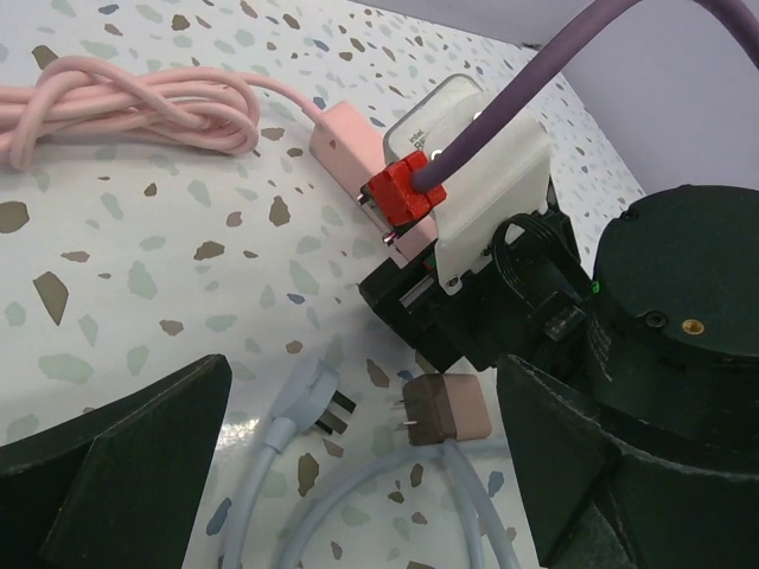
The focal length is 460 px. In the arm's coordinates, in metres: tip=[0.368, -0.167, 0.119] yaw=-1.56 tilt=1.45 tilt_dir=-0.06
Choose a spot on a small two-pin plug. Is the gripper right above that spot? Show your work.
Small two-pin plug: pixel (306, 396)
Going straight down, the gripper lands at: (259, 445)
Gap right in the image ≈ 0.014 m
Gap up in the image ≈ 0.020 m
Image right, in the arm's axes = (cos(yaw), sin(yaw)) = (cos(-1.56), sin(-1.56)) = (0.011, -1.000)
Image up, in the arm's axes = (-sin(yaw), cos(yaw)) = (1.000, 0.011)
Move = gap right × image right + gap up × image up = 0.014 × (0.011, -1.000) + 0.020 × (1.000, 0.011) = (0.020, -0.014) m
New position = tip + move = (0.368, -0.167) + (0.020, -0.014) = (0.388, -0.181) m
Length of the move = √(0.020² + (-0.014)²) = 0.024 m
Lined up (within 0.02 m)? 0.024 ≥ 0.02, so no
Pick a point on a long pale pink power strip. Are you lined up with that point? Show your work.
Long pale pink power strip: pixel (202, 107)
Going straight down, the gripper lands at: (259, 445)
Gap right in the image ≈ -0.072 m
Gap up in the image ≈ 0.165 m
Image right, in the arm's axes = (cos(yaw), sin(yaw)) = (cos(-1.56), sin(-1.56)) = (0.011, -1.000)
Image up, in the arm's axes = (-sin(yaw), cos(yaw)) = (1.000, 0.011)
Move = gap right × image right + gap up × image up = -0.072 × (0.011, -1.000) + 0.165 × (1.000, 0.011) = (0.164, 0.074) m
New position = tip + move = (0.368, -0.167) + (0.164, 0.074) = (0.532, -0.093) m
Length of the move = √(0.164² + 0.074²) = 0.180 m
Lined up (within 0.02 m)? 0.180 ≥ 0.02, so no
